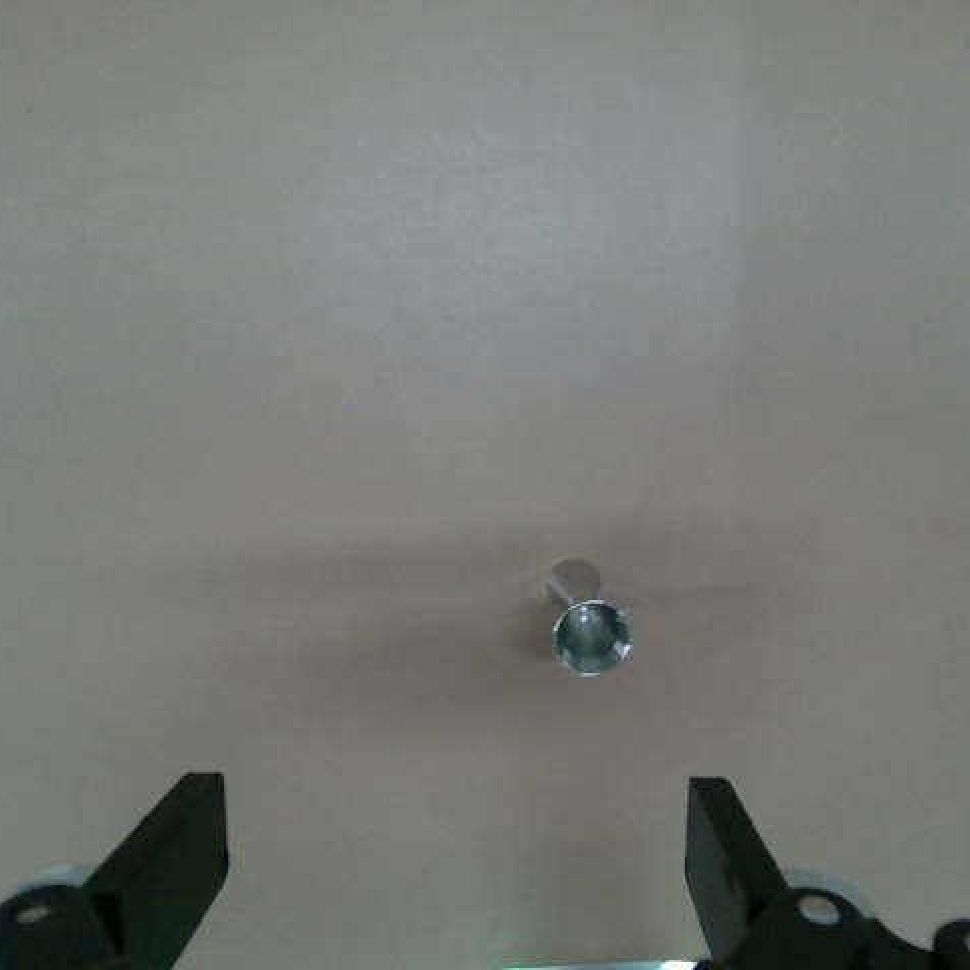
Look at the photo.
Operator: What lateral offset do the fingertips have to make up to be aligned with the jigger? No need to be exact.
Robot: Right 7 centimeters
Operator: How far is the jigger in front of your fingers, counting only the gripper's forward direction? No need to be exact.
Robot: 38 centimeters
